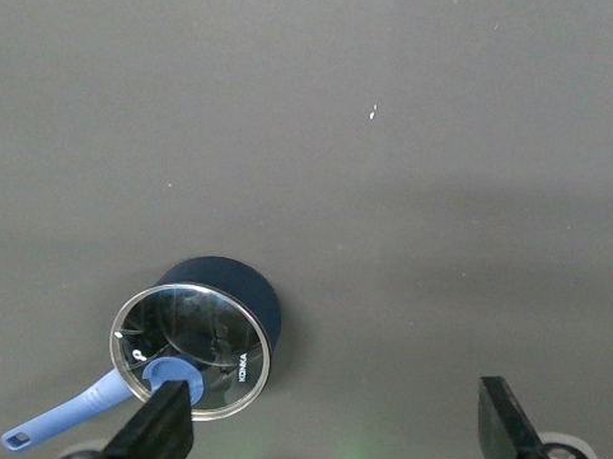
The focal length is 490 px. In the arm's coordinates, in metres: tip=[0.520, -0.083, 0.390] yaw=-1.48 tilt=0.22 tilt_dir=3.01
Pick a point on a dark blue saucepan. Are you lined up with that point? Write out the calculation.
Dark blue saucepan: at (218, 308)
Spot straight below the gripper: (374, 174)
Error right in the picture ≈ -0.159 m
Error up in the picture ≈ -0.120 m
Picture right, in the arm's axes = (cos(yaw), sin(yaw)) = (cos(-1.48), sin(-1.48)) = (0.091, -0.996)
Picture up, in the arm's axes = (-sin(yaw), cos(yaw)) = (0.996, 0.091)
Move = error right · picture right + error up · picture up = -0.159 · (0.091, -0.996) + (-0.120) · (0.996, 0.091) = (-0.134, 0.147) m
Goal = tip + move = (0.520, -0.083) + (-0.134, 0.147) = (0.386, 0.064) m
Distance to move = √((-0.134)² + 0.147²) = 0.199 m
Lined up (within 0.02 m)? 0.199 ≥ 0.02, so no
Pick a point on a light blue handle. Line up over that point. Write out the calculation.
Light blue handle: at (69, 415)
Spot straight below the gripper: (374, 174)
Error right in the picture ≈ -0.298 m
Error up in the picture ≈ -0.206 m
Picture right, in the arm's axes = (cos(yaw), sin(yaw)) = (cos(-1.48), sin(-1.48)) = (0.091, -0.996)
Picture up, in the arm's axes = (-sin(yaw), cos(yaw)) = (0.996, 0.091)
Move = error right · picture right + error up · picture up = -0.298 · (0.091, -0.996) + (-0.206) · (0.996, 0.091) = (-0.232, 0.278) m
Goal = tip + move = (0.520, -0.083) + (-0.232, 0.278) = (0.288, 0.195) m
Distance to move = √((-0.232)² + 0.278²) = 0.362 m
Lined up before the move (within 0.02 m)? 0.362 ≥ 0.02, so no
